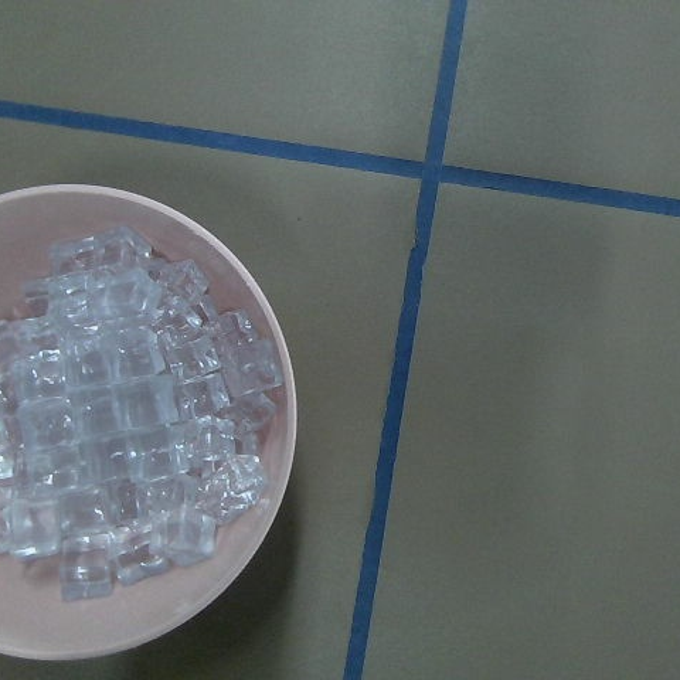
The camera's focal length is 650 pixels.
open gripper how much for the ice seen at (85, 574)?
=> About 0.9 inches.
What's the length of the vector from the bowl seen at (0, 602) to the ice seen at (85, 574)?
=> About 1.4 inches apart.
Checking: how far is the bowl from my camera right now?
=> 11.8 inches from the camera.
